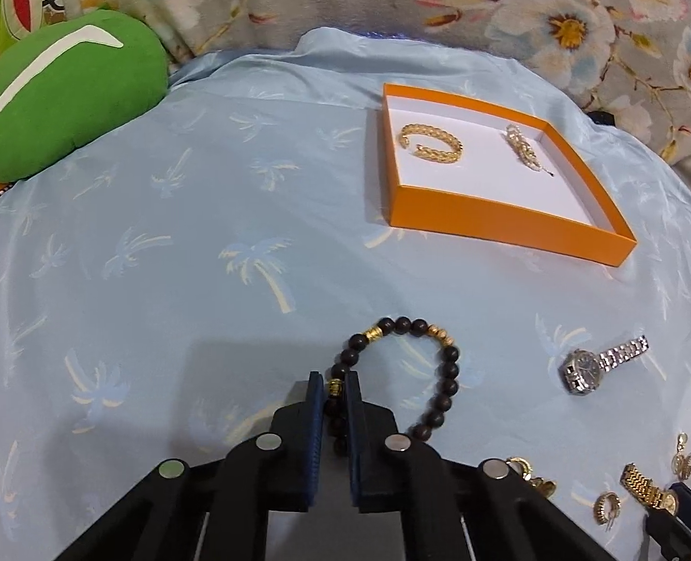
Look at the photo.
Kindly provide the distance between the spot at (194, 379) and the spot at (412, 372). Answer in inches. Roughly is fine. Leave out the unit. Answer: 4
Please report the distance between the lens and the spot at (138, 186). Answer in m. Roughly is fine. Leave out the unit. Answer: 0.21
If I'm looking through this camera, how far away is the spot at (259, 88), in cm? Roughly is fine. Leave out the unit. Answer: 32
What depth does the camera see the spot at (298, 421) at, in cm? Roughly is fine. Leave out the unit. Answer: 9
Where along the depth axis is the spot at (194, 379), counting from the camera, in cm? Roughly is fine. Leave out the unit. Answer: 12
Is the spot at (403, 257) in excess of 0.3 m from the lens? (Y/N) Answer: N.
